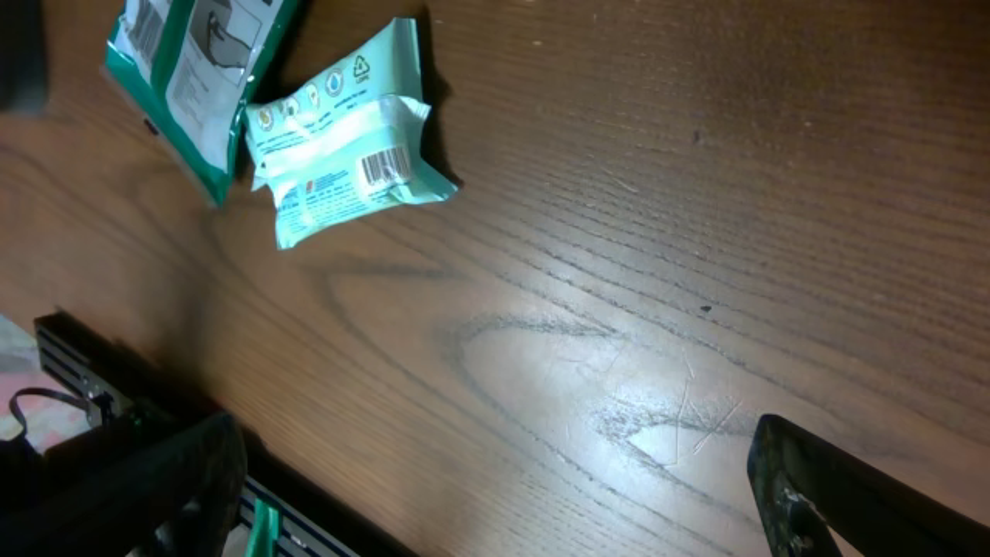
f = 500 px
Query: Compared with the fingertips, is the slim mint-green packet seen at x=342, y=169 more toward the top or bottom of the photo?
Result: top
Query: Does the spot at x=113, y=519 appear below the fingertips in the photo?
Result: yes
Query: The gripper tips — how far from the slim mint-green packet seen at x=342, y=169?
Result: about 184 mm
